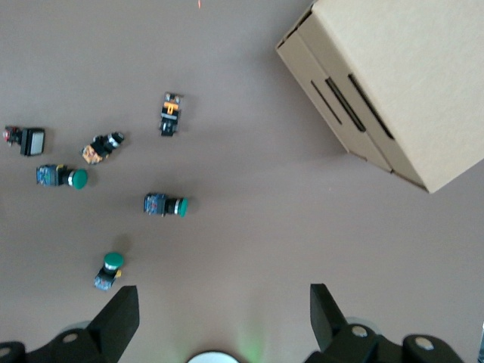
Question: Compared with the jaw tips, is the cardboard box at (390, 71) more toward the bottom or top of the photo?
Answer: The cardboard box at (390, 71) is closer to the top edge than the jaw tips.

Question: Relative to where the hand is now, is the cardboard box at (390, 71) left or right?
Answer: Right for the cardboard box at (390, 71).

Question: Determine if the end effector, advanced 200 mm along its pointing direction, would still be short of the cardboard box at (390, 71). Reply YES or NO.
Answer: NO

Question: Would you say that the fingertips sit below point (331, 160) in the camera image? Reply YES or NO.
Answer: YES.

